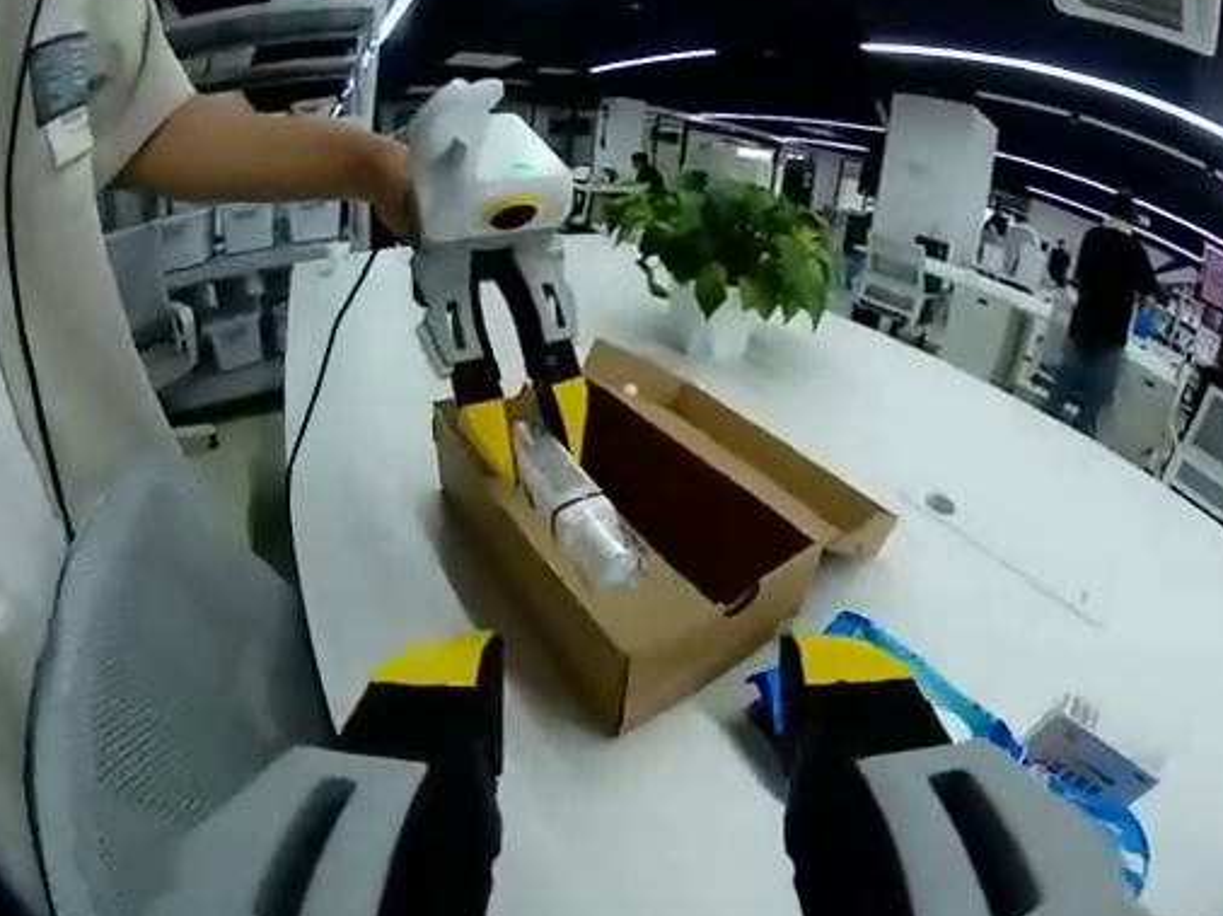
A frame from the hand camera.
Q: As the frame is displayed, does the box near 738,516 sit down or up from the potted plant near 743,254?
A: down
Q: Toward the bottle near 593,532: does the box near 738,516 go closer to the camera or farther from the camera?
A: closer
Q: depth check: moving the potted plant near 743,254 to the bottle near 593,532, does it go closer to the camera or farther from it?
A: closer
Q: Is the bottle near 593,532 narrow enough to fit between gripper fingers opened all the way to 0.04 m? Answer yes or no.
A: yes
